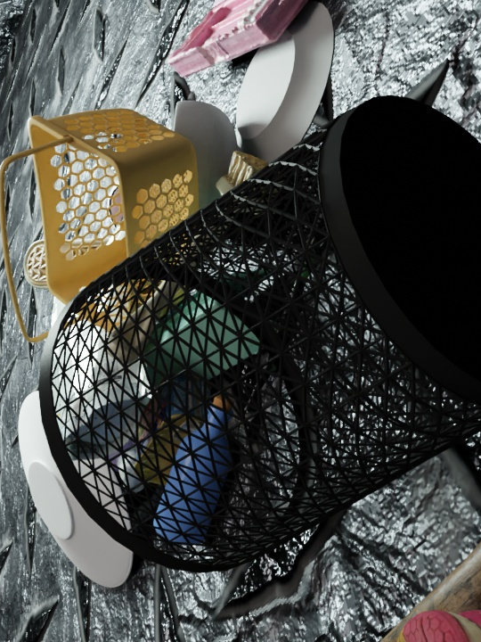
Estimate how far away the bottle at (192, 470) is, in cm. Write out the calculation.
Edge pixels: (222, 397), (171, 542)
True span across the line of sight ≈ 13.4 cm
Span in the image = sqrt((222 - 171)^2 + (542 - 397)^2) = 154 px
Focal length ≈ 820 px
Depth = focal length * true span / span in the image = 820 * 13.4 / 154 = 71.4 cm
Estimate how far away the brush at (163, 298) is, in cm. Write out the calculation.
Edge pixels: (253, 154), (116, 358)
True span across the line of sight ≈ 19.9 cm
Span in the image = sqrt((253 - 116)^2 + (358 - 154)^2) = 246 px
Depth = focal length * true span / span in the image = 820 * 19.9 / 246 = 66.3 cm
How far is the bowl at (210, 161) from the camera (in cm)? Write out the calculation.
Edge pixels: (182, 100), (215, 200)
True span across the line of sight ≈ 10.4 cm
Span in the image = sqrt((215 - 182)^2 + (200 - 100)^2) = 105 px
Depth = focal length * true span / span in the image = 820 * 10.4 / 105 = 81.2 cm
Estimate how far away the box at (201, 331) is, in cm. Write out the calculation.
Edge pixels: (153, 385), (232, 311)
True span across the line of sight ≈ 10.1 cm
Span in the image = sqrt((232 - 153)^2 + (385 - 311)^2) = 108 px
Depth = focal length * true span / span in the image = 820 * 10.1 / 108 = 76.7 cm
